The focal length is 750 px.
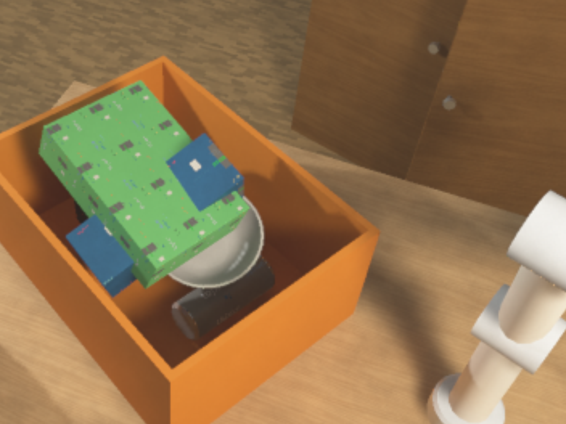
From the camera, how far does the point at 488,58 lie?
158.5 centimetres

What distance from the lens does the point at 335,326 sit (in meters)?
0.973

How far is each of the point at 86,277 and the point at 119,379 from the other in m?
0.148

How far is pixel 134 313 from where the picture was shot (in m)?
0.948

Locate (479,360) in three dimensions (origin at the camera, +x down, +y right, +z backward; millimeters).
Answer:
(152, 200, -803)

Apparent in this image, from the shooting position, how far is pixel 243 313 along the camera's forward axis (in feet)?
3.176

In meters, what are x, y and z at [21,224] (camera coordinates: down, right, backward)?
(0.015, -0.307, -0.857)

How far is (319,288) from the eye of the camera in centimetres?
84.0

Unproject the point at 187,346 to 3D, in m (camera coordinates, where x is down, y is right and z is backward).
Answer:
(0.167, -0.119, -0.928)

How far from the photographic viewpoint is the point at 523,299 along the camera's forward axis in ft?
2.199

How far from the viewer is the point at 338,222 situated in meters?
0.900

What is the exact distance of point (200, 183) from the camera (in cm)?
84.4

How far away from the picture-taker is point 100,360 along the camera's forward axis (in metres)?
0.880
